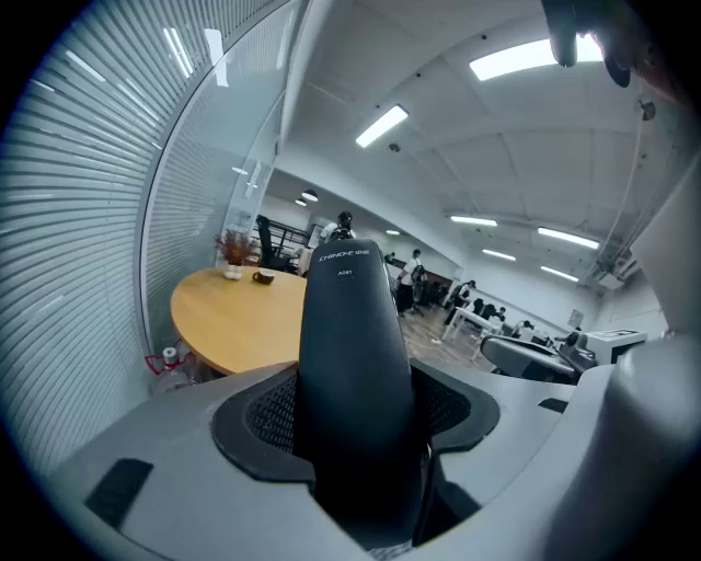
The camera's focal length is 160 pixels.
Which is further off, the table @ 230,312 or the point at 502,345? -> the table @ 230,312
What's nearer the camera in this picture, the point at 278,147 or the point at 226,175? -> the point at 226,175
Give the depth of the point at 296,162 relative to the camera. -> 2.95 meters
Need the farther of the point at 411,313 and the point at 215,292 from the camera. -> the point at 411,313
